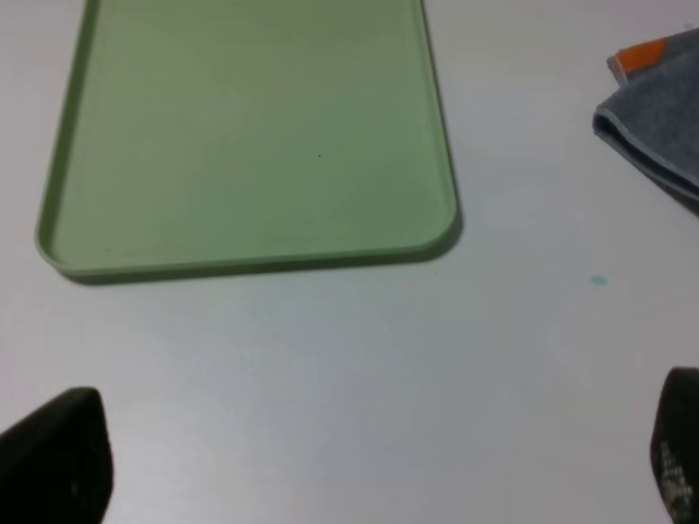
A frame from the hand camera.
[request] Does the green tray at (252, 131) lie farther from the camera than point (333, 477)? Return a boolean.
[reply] True
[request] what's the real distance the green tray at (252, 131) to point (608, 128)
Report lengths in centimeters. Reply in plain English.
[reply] The distance of the green tray at (252, 131) from point (608, 128) is about 24.9 cm.
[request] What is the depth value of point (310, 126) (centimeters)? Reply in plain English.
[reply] The image puts point (310, 126) at a depth of 48.0 cm.
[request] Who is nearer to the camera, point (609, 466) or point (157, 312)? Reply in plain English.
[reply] Measured from the camera, the closer of point (609, 466) and point (157, 312) is point (609, 466).
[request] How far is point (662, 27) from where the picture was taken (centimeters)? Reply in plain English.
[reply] Along the camera's viewing axis, point (662, 27) is 52.4 cm out.
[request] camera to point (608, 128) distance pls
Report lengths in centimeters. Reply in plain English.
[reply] In camera coordinates, point (608, 128) has a depth of 46.3 cm.
